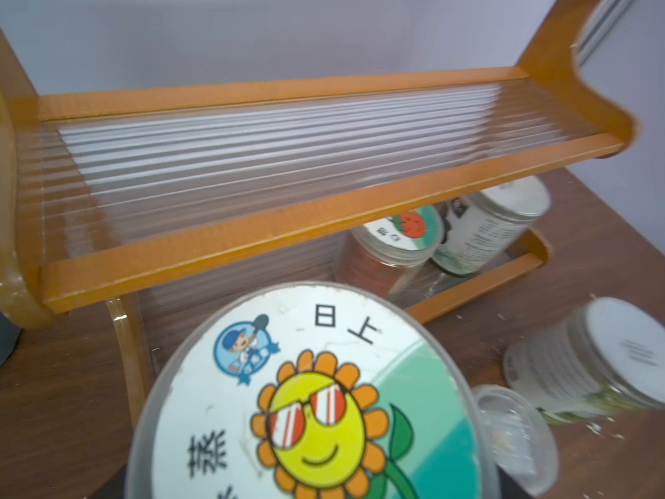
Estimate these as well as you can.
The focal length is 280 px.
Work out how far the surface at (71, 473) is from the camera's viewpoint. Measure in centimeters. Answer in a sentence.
The depth of the surface at (71, 473) is 17.5 cm.
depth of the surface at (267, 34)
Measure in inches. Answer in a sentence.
Along the camera's viewing axis, the surface at (267, 34) is 14.8 in out.
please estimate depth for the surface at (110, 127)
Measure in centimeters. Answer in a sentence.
The z-distance from the camera to the surface at (110, 127) is 15.9 cm.
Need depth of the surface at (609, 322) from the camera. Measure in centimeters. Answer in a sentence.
Relative to the camera, the surface at (609, 322) sits at a depth of 25.3 cm.
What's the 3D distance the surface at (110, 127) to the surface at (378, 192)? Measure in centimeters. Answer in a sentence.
Measured point to point, the surface at (110, 127) and the surface at (378, 192) are 16.5 cm apart.
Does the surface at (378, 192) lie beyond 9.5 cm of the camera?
yes
